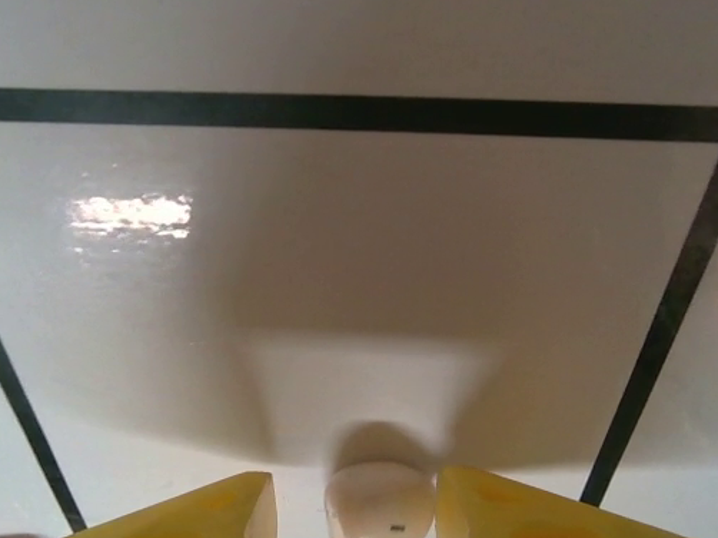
How far back from the lens is pixel column 632, row 168? No need to be exact. Answer: 7 cm
So how far is pixel column 200, row 294 from pixel column 435, row 70? No need to be exact. Answer: 4 cm
What's the distance to pixel column 435, row 70 from the camera position? No need to be exact. Answer: 6 cm
